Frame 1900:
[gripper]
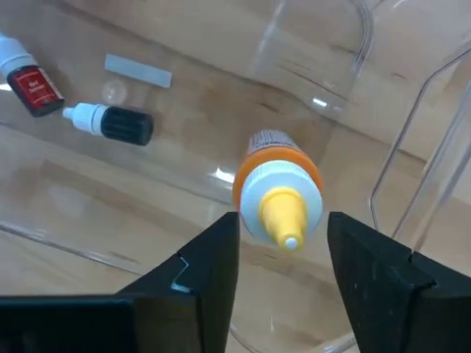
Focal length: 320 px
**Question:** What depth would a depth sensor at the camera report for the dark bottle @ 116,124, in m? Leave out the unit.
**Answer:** 0.17

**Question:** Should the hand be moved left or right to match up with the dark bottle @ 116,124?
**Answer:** left

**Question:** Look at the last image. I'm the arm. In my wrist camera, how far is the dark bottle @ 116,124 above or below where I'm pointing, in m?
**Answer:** up by 0.02

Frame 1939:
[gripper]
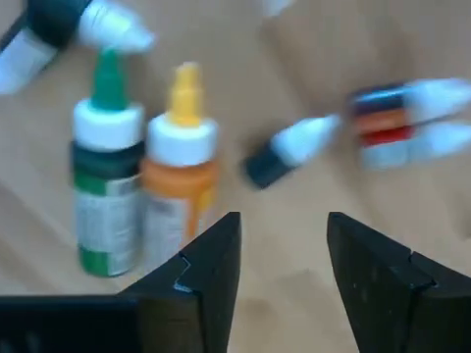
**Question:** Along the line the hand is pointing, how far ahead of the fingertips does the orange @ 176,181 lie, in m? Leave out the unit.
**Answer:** 0.04

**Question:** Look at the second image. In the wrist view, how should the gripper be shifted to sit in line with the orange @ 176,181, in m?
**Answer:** left by 0.05 and up by 0.00

